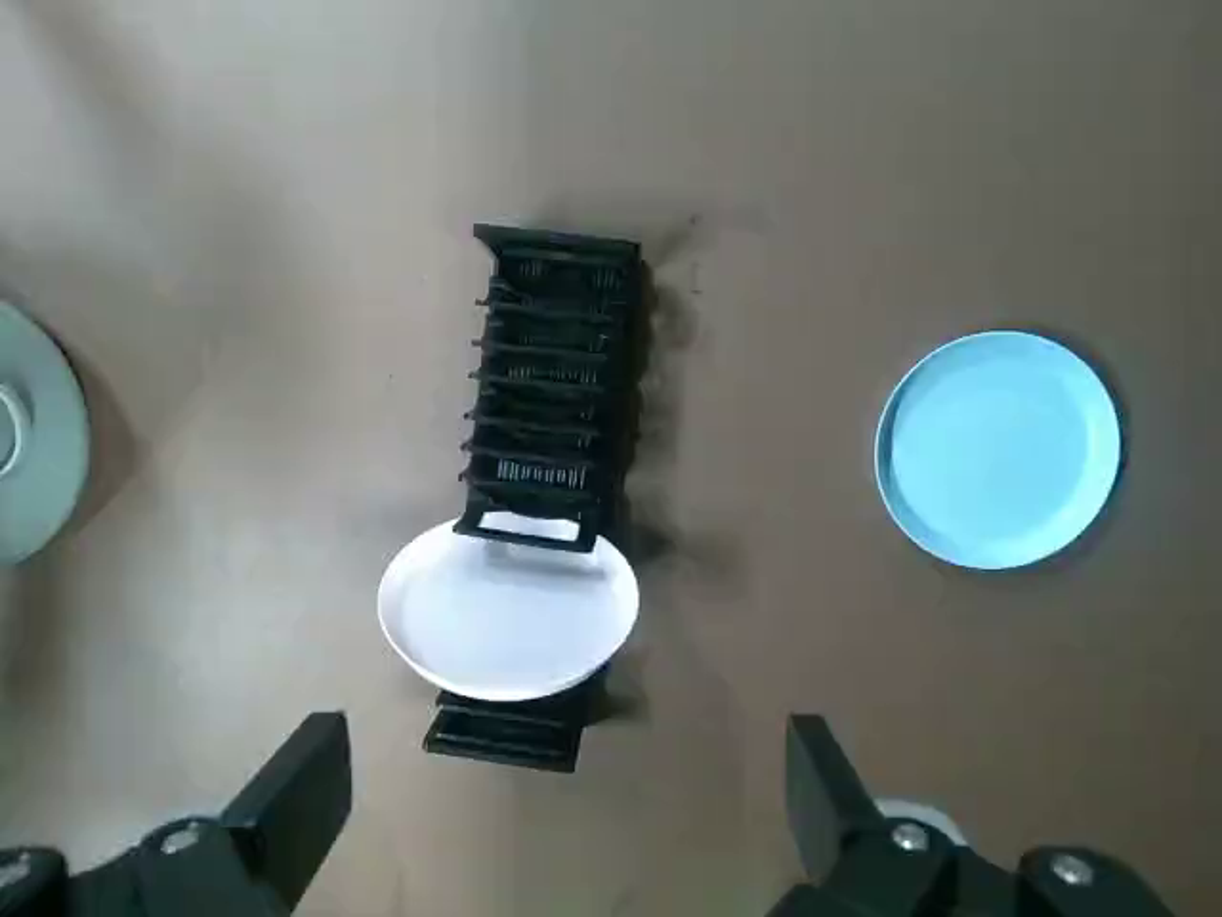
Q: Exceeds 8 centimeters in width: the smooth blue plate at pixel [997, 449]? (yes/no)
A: yes
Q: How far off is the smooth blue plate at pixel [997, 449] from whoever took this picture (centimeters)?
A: about 58.5 centimeters
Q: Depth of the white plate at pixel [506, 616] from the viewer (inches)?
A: about 21.4 inches
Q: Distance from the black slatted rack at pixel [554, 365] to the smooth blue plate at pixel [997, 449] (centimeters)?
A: about 35.6 centimeters
